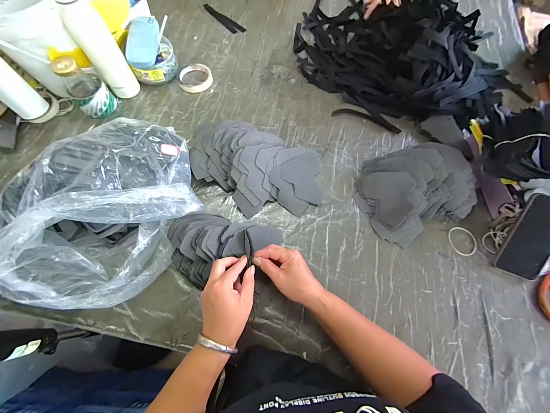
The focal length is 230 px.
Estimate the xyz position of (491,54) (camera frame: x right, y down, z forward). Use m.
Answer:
(0.606, -0.425, 0.653)

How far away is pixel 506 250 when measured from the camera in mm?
452

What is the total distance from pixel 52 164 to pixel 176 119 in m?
0.294

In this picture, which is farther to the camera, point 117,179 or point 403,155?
point 403,155

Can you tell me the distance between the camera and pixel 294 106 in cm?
61.5

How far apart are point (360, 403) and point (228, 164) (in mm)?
433

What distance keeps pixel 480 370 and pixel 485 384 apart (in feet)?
0.063

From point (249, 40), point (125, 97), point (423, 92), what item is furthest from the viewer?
point (249, 40)

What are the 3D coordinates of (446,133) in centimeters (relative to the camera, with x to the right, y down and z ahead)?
(41.5, -17.6, 56.2)

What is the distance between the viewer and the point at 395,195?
1.588ft

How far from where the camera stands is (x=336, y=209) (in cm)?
50.7

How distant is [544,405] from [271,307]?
468 millimetres

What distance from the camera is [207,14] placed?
0.731 metres

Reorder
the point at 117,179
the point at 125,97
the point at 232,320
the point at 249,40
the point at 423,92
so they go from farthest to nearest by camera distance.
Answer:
the point at 249,40 > the point at 125,97 > the point at 423,92 > the point at 117,179 > the point at 232,320

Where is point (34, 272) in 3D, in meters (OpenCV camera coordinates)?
(-0.379, 0.103, 0.367)

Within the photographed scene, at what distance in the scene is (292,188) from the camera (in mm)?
512

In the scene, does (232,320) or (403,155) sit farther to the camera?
(403,155)

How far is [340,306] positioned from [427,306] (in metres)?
0.199

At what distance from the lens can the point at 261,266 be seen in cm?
40.0

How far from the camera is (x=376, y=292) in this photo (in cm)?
44.5

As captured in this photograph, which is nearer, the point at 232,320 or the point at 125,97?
the point at 232,320

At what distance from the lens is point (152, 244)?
460mm

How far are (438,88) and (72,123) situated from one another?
899mm
